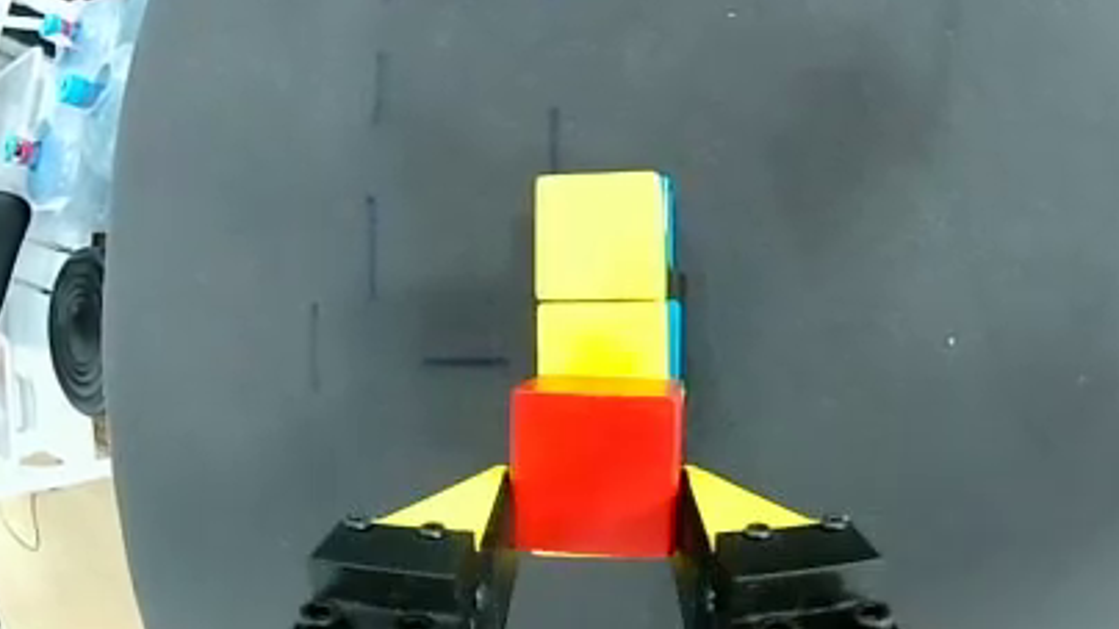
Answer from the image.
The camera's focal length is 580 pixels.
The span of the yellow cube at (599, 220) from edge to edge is 3.2 centimetres.
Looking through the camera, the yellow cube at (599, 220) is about 13.9 centimetres away.
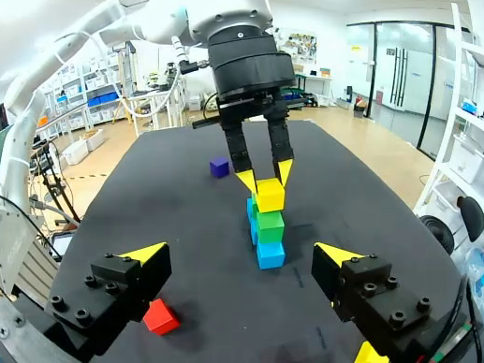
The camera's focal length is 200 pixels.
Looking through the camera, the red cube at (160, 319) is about 14.7 centimetres away.
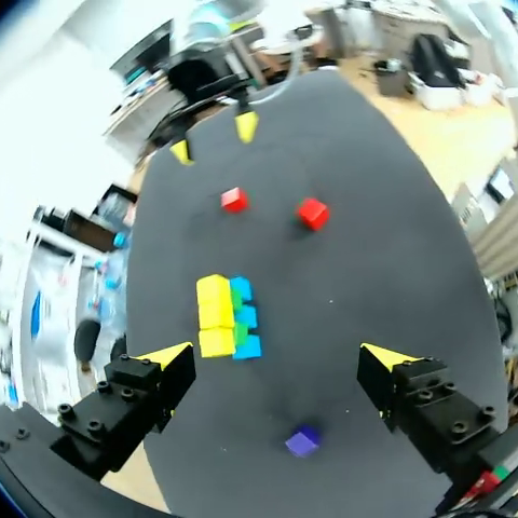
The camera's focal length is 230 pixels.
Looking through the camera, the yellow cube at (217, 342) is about 24.1 centimetres away.
